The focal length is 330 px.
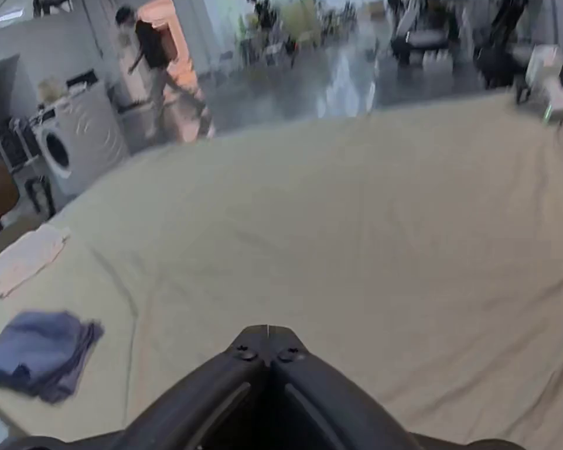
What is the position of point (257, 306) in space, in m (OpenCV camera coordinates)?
(-0.035, 0.122, 0.485)

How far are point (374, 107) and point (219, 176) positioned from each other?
2.159 meters

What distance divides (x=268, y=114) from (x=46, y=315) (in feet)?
10.476

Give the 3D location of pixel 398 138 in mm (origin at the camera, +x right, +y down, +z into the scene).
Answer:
(313, -225, 831)

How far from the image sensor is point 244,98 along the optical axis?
4.454 meters

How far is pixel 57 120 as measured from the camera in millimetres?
2158

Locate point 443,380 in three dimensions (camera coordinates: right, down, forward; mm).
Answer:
(175, 173, 315)

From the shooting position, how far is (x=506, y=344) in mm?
316

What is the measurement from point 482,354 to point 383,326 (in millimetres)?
129

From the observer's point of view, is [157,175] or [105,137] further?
[105,137]

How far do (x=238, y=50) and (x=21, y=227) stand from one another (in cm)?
638.0

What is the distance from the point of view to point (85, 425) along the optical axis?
0.351 meters

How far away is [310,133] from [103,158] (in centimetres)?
231.7

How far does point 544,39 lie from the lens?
8.157ft

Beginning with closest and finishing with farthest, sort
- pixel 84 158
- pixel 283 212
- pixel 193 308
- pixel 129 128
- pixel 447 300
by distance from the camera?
pixel 447 300, pixel 193 308, pixel 283 212, pixel 84 158, pixel 129 128

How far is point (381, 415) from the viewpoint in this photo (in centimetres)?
6.8

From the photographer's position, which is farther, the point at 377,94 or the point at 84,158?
the point at 377,94

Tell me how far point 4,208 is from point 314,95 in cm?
315.1

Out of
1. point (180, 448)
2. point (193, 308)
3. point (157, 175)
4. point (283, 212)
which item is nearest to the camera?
point (180, 448)

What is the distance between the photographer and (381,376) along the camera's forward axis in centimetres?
34.4

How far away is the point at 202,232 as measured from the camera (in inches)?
27.44

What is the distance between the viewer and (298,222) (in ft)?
2.085
